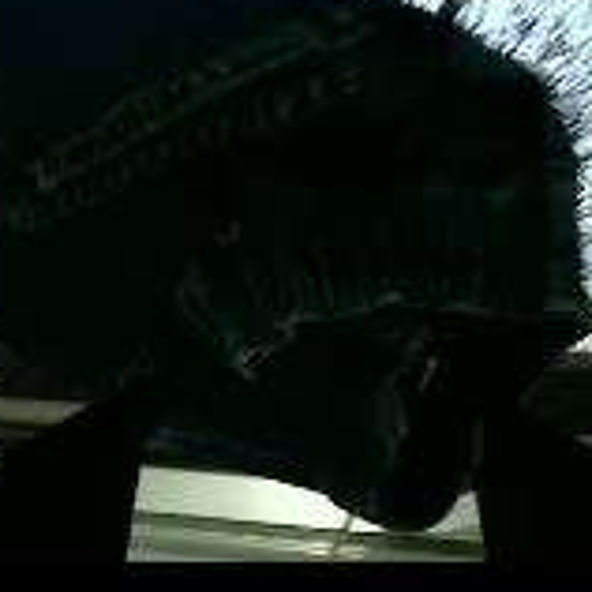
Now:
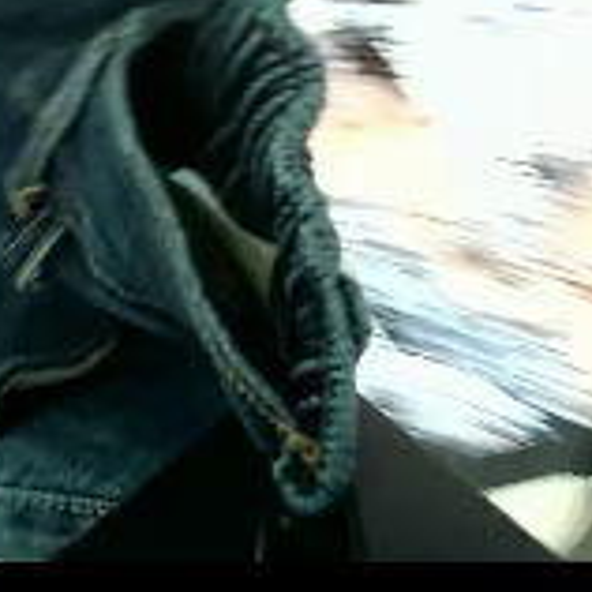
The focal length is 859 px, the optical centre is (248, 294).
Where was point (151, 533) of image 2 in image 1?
on the gripper
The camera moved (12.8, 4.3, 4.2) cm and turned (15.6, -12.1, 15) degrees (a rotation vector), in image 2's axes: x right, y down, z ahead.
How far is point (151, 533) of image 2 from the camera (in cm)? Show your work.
In image 1: it moves with the camera, so can't triangulate
Estimated depth ≈ 10.9 cm
